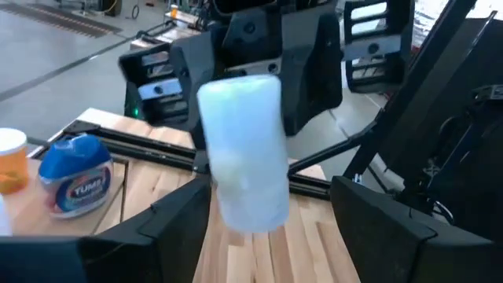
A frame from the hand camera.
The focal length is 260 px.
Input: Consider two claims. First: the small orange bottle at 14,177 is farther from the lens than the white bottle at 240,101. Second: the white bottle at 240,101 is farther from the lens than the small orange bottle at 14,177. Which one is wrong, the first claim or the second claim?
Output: the second claim
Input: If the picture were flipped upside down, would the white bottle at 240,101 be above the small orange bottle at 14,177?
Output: no
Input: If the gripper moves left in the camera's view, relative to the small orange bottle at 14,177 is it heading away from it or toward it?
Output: toward it
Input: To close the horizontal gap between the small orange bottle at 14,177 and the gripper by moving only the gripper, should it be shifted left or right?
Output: left
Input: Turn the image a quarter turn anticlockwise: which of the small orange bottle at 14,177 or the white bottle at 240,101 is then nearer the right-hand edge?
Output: the small orange bottle
